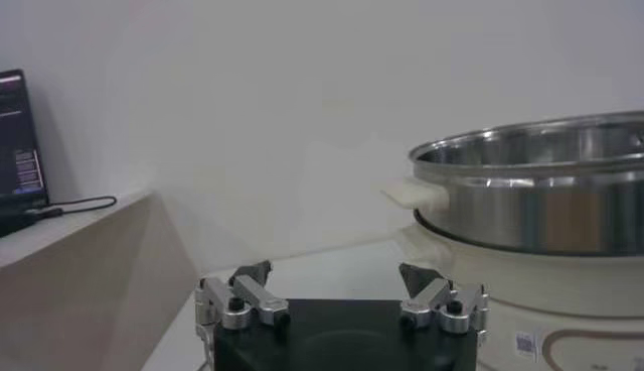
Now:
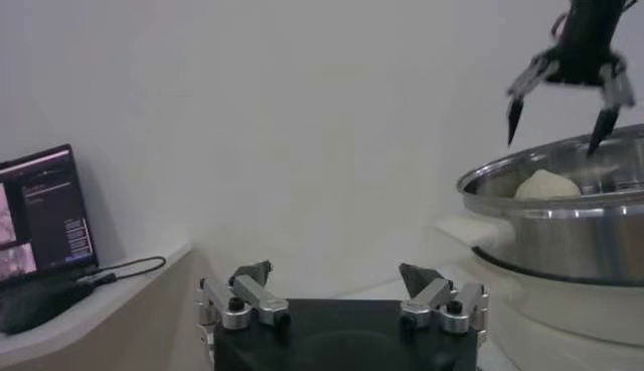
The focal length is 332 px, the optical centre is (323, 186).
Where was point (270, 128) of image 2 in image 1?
[240, 79]
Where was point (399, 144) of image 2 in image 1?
[371, 112]
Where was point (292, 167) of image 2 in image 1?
[260, 123]
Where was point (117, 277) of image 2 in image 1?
[63, 212]
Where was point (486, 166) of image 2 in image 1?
[442, 141]
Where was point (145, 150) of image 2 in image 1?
[107, 87]
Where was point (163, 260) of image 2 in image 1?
[114, 200]
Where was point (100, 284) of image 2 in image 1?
[43, 217]
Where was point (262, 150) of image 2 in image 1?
[230, 102]
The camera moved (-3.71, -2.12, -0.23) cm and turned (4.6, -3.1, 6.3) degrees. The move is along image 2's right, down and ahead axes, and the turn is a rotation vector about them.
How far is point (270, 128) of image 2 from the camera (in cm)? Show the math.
Same point in image 1: (240, 79)
Lens distortion: small
Without the rotation = (240, 79) rotated by (-4.6, 3.1, -6.3) degrees = (251, 117)
Shift in x = 251 - 270 = -19 px
Pixels from centre = 251 - 323 = -72 px
Depth = (focal length * move right - pixels from centre * move ahead) / shift = (332 * (-3.71) - (-72) * (-0.23)) / (-19) = (-1231.72 - 16.56) / (-19) = -1248.28 / (-19) = 65.7 cm
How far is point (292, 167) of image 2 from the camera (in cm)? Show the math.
Same point in image 1: (260, 123)
Lens distortion: small
Without the rotation = (260, 123) rotated by (-4.6, 3.1, -6.3) degrees = (274, 157)
Shift in x = 274 - 292 = -18 px
Pixels from centre = 274 - 323 = -49 px
Depth = (focal length * move right - pixels from centre * move ahead) / shift = (332 * (-3.71) - (-49) * (-0.23)) / (-18) = (-1231.72 - 11.27) / (-18) = -1242.99 / (-18) = 69.1 cm
